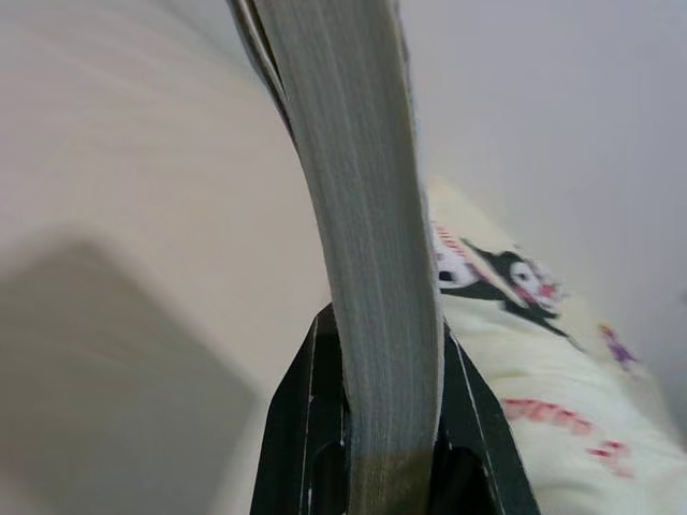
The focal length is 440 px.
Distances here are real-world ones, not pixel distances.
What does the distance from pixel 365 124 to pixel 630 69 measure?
0.962 m

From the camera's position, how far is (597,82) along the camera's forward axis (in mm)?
807

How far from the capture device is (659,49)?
30.96 inches

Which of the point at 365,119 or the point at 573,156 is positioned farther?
the point at 573,156

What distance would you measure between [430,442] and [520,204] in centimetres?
88.5

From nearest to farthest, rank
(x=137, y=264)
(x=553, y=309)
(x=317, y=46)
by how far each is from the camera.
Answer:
(x=317, y=46), (x=137, y=264), (x=553, y=309)

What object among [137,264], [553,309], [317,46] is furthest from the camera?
[553,309]

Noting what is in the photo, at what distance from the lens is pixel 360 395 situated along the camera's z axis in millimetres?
66

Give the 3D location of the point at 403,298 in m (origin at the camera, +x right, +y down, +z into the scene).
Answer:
(0.009, 0.006, 0.063)

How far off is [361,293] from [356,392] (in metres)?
0.015

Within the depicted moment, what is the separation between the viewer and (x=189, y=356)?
0.878 feet

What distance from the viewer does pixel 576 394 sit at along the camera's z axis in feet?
1.066

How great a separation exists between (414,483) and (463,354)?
0.023 metres

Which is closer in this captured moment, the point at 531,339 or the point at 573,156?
the point at 531,339

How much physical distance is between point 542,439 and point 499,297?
155 mm

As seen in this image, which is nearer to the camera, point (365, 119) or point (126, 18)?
point (365, 119)

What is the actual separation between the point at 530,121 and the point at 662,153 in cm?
25.0

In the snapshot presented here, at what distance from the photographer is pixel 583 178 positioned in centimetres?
84.1

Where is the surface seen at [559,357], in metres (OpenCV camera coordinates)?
(0.181, 0.085, 0.363)

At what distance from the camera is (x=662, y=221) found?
83.3 cm

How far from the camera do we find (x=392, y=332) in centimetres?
6.3

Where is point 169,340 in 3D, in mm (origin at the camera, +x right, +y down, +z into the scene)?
(-108, 52, 270)

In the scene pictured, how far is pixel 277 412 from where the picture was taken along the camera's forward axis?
2.68 inches
